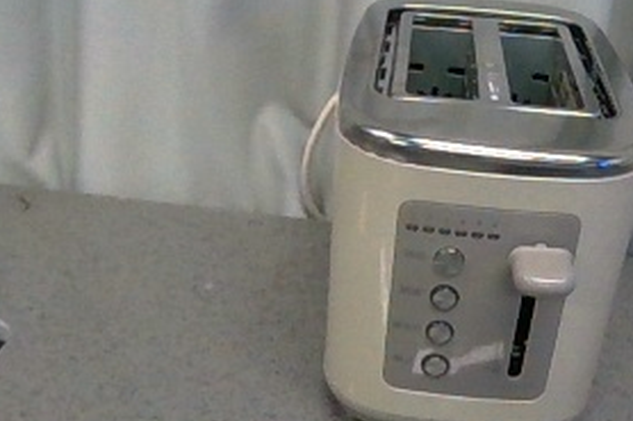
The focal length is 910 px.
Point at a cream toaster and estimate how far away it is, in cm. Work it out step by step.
Position in the image: (490, 153)
Endpoints: (326, 202), (627, 236)
Size in the image = √((627 - 326)² + (236 - 202)²) = 303 px
Physical size ≈ 14.4 cm
Distance = focal length × physical size / size in the image = 910 × 14.4 / 303 = 43.2 cm
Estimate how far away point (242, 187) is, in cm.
70.5
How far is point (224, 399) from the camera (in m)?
0.520
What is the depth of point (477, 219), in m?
0.411
